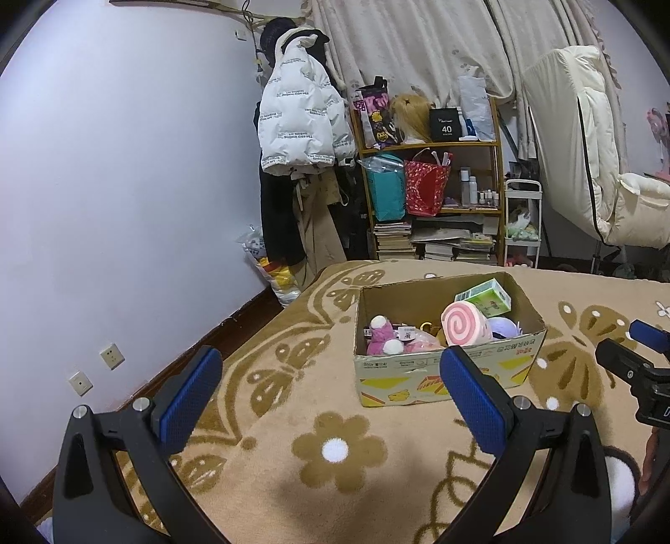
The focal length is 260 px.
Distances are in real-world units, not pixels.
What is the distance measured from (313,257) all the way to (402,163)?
65.4cm

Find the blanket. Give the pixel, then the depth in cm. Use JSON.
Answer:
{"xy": [292, 481], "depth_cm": 22.5}

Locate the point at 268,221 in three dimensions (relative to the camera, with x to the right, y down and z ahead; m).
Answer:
(-0.298, -0.247, 1.194)

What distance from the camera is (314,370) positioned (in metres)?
0.392

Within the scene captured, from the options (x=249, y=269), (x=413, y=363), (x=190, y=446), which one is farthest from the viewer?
(x=249, y=269)

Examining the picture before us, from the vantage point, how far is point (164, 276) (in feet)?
3.158

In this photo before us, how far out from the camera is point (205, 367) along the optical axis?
8.6cm

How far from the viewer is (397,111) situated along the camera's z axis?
1.052 meters

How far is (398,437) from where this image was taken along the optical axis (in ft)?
0.867

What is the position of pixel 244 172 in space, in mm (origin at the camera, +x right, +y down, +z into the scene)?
(-470, -548, 1279)

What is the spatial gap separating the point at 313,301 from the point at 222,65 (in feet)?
4.660

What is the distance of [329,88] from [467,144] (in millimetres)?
677

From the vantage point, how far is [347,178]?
1.363 metres

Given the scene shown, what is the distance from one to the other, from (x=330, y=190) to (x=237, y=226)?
1.693ft

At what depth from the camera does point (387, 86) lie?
3.583 feet

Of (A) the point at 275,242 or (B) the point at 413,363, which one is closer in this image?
(B) the point at 413,363

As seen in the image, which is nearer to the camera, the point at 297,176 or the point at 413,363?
the point at 413,363

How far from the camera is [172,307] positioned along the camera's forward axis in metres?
1.004
